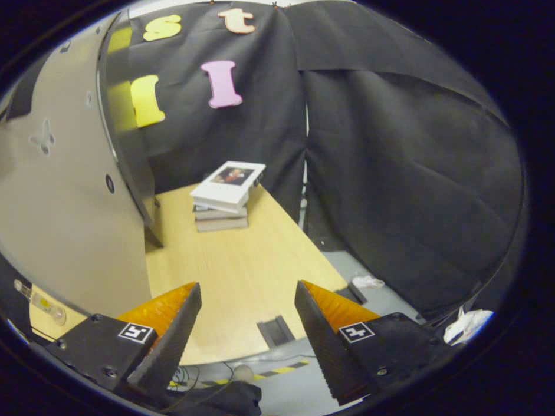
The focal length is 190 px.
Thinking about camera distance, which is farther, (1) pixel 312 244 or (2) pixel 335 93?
(2) pixel 335 93

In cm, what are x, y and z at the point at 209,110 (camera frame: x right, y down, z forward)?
(-26.8, -47.6, 67.0)

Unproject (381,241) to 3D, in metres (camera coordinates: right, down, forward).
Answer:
(0.547, 0.185, 0.864)

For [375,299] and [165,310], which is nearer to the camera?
[165,310]

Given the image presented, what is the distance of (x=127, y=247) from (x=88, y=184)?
0.451 ft

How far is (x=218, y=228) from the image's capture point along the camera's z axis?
0.507m

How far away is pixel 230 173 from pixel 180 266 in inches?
13.98

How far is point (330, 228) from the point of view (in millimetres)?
1158

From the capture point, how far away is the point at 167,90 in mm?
531

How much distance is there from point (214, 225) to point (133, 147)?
0.335m

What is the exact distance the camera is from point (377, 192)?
78.7 cm

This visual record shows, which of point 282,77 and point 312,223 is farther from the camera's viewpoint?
point 312,223

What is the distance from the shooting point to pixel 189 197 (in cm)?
64.4

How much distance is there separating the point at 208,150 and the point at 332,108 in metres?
0.618

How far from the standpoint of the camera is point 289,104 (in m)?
0.821

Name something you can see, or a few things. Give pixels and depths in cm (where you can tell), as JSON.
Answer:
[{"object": "bottle", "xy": [41, 301]}, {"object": "table", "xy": [233, 274], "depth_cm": 38.7}]

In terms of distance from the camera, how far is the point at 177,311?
86mm

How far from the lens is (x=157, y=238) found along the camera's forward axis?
43.4 cm
